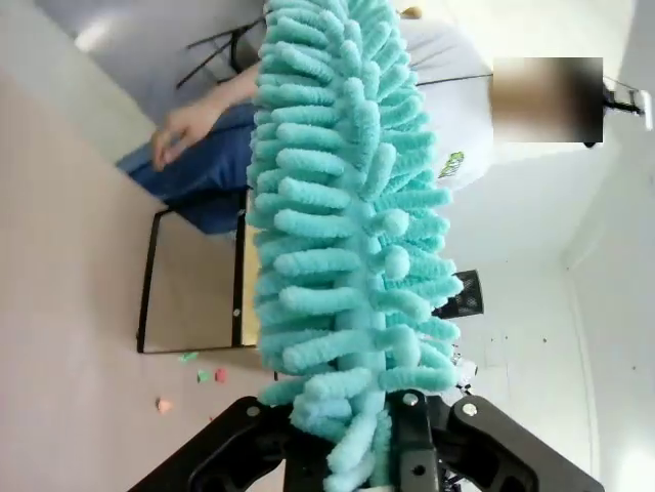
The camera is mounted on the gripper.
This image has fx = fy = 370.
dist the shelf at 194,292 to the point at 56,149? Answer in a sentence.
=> The real-world distance between the shelf at 194,292 and the point at 56,149 is approximately 311 millimeters.
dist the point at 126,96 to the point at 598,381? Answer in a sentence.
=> The real-world distance between the point at 126,96 and the point at 598,381 is approximately 3790 millimeters.
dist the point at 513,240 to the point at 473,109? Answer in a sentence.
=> The real-world distance between the point at 513,240 and the point at 473,109 is approximately 2511 millimeters.
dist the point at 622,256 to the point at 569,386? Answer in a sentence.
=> The real-world distance between the point at 622,256 and the point at 569,386 is approximately 1186 millimeters.
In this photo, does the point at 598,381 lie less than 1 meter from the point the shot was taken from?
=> no
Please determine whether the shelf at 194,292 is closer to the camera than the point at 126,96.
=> yes
